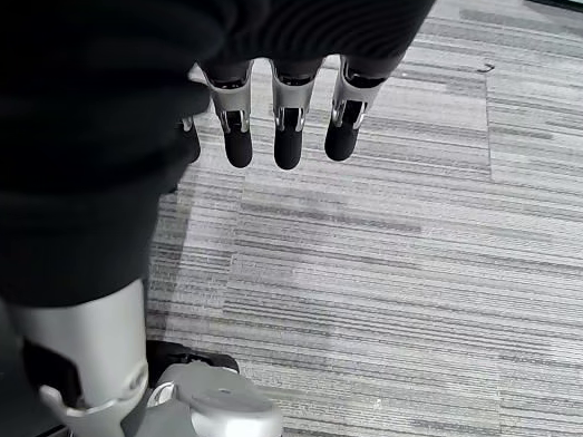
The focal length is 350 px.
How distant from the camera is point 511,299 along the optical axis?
610mm

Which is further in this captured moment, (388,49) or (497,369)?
(497,369)

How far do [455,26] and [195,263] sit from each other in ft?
2.366

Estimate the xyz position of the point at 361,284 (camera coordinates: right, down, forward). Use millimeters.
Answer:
(115, 110, 588)

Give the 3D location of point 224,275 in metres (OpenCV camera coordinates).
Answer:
(-0.110, 0.094, 0.565)

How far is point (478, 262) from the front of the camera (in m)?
0.626

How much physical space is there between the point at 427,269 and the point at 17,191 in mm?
631

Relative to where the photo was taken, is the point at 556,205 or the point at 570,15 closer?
the point at 556,205

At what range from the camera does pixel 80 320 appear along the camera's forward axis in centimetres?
5.8

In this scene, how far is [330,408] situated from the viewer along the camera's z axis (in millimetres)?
518

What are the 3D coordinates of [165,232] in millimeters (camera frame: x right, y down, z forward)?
(-212, 23, 578)

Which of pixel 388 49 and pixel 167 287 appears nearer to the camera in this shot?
pixel 388 49

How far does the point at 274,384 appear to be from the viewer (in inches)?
20.47

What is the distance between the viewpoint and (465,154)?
69.6 cm

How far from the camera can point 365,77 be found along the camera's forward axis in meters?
0.132

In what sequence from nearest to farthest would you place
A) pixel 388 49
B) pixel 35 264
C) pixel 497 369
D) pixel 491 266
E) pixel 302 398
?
pixel 35 264 < pixel 388 49 < pixel 302 398 < pixel 497 369 < pixel 491 266

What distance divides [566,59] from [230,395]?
928 millimetres

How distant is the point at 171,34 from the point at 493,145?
0.773 meters

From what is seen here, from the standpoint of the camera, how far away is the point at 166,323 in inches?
20.84

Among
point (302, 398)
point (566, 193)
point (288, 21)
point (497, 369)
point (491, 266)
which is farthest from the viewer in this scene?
point (566, 193)

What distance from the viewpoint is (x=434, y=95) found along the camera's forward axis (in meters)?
0.733

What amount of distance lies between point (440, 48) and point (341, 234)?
45.6 cm

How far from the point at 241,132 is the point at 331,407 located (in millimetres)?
475
